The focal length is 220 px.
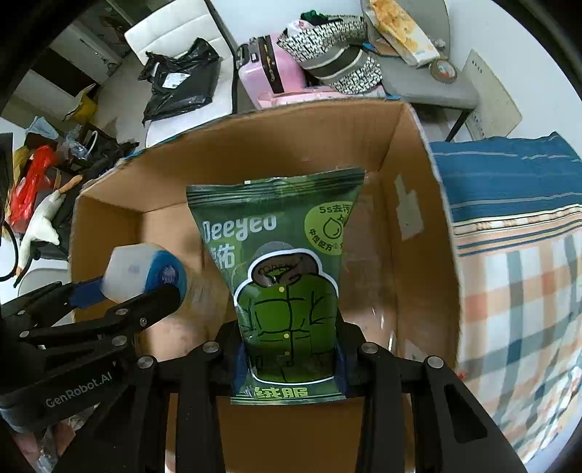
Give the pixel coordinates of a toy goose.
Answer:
(39, 226)

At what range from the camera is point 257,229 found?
80 mm

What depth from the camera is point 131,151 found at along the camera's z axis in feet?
4.295

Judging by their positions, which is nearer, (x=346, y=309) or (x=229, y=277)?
(x=229, y=277)

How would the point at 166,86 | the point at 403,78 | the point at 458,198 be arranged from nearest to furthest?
the point at 458,198
the point at 403,78
the point at 166,86

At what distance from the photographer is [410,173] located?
0.425ft

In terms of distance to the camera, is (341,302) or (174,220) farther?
(174,220)

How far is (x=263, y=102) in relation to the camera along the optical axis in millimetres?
680

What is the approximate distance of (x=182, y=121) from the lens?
0.680 m

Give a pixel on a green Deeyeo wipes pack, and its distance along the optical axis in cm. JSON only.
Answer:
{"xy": [284, 269], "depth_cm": 7.9}

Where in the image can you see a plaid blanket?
[516, 276]

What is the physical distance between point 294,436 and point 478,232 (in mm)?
267

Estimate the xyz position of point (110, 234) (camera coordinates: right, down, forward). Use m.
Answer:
(-0.224, -0.015, 0.215)

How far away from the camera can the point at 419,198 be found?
0.405 feet

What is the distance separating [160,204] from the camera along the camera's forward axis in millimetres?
244

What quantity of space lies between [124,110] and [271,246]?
2.611m

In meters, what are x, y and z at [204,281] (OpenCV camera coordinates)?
(-0.093, 0.038, 0.231)

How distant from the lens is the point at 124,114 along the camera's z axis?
58.48 inches

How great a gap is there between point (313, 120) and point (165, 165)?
0.422ft

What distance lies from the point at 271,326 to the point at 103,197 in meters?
0.254
